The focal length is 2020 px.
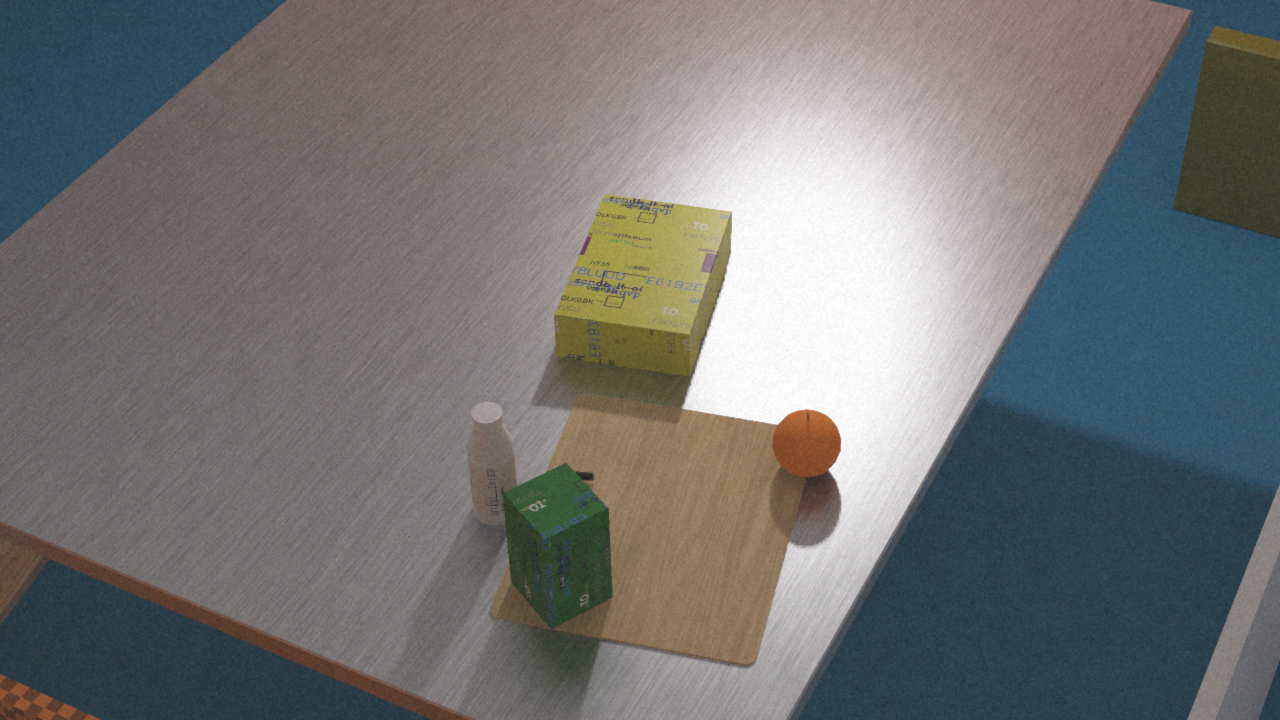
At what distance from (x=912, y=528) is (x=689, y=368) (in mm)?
934

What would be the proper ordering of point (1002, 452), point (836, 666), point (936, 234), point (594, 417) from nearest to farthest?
point (594, 417), point (936, 234), point (836, 666), point (1002, 452)

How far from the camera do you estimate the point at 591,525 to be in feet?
6.07

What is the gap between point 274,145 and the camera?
2495mm

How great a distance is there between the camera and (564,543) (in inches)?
72.55

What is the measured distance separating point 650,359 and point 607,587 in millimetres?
329

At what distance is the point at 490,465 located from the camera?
1955mm

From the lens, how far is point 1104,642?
2822 mm

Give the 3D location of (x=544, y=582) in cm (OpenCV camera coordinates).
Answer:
(-8.8, 20.6, 186.8)

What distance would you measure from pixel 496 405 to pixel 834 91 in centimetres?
81.8

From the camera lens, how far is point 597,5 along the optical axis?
2.72 meters

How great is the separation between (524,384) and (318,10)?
0.81 m

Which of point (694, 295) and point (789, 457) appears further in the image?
point (694, 295)

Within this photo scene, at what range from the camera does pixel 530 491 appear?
73.56 inches

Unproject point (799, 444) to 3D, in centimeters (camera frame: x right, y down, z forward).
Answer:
(15.9, 8.4, 200.8)

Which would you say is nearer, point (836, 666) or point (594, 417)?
point (594, 417)

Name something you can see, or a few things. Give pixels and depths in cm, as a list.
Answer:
- box (644, 285): 218.7 cm

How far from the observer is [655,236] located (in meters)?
2.25
